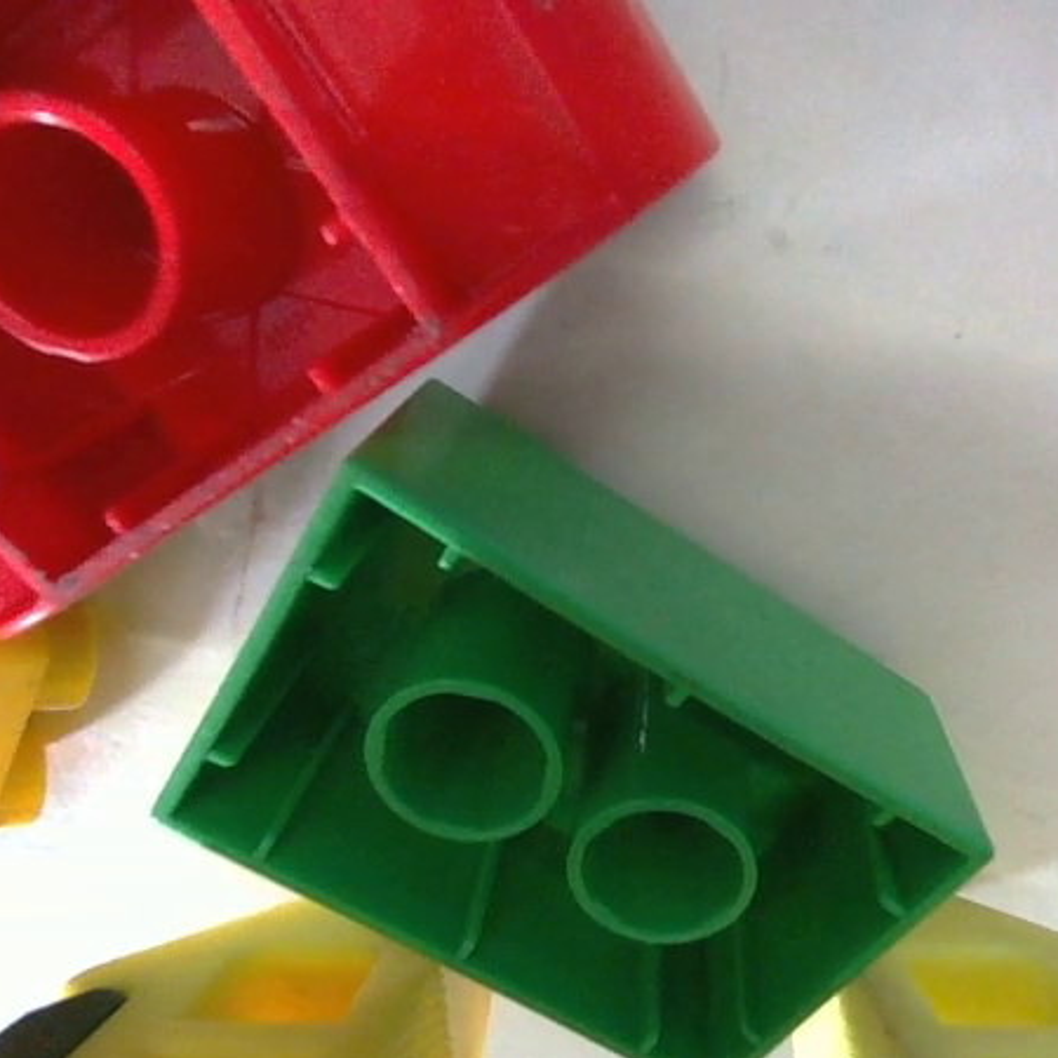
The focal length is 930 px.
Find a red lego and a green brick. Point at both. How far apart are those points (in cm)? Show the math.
Red lego: at (179, 224), depth ≈ 4.7 cm
Green brick: at (509, 798), depth ≈ 6.5 cm
Offset in the image plane ≈ 3.7 cm
Depth offset = 6.5 − 4.7 = 1.8 cm
Distance = √(offset in the image plane² + depth offset²) = √(3.7² + 1.8²) = 4.1 cm
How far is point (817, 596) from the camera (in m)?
0.078
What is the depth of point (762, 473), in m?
0.074
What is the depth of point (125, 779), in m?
0.092
